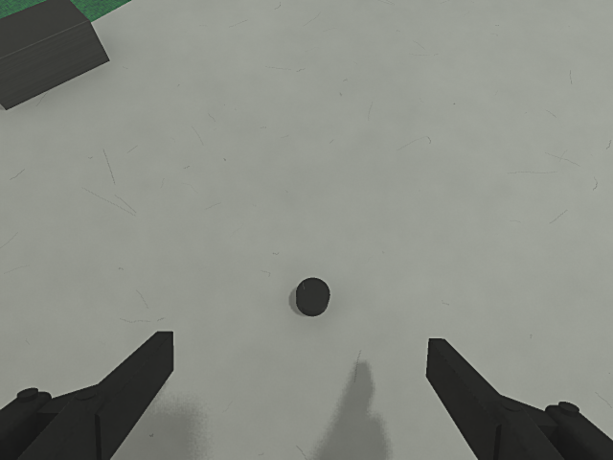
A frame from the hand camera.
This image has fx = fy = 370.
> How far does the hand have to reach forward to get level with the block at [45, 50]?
0.143 m
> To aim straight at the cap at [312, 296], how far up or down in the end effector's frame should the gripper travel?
0.005 m up
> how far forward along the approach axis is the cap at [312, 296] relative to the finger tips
0.060 m
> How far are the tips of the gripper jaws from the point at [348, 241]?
0.103 m
